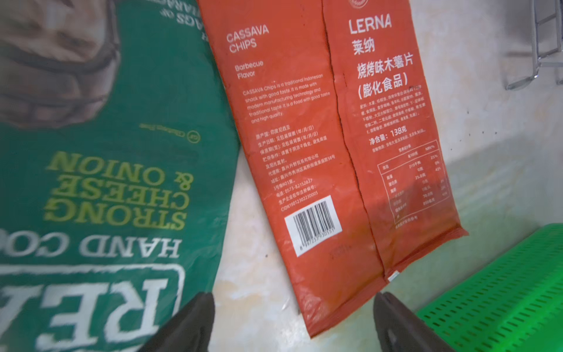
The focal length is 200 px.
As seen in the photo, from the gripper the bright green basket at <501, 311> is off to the right.
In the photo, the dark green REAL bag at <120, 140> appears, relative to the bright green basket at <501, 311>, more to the left.
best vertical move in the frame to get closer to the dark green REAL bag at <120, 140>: up
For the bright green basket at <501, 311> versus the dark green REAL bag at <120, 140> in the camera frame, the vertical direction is down.
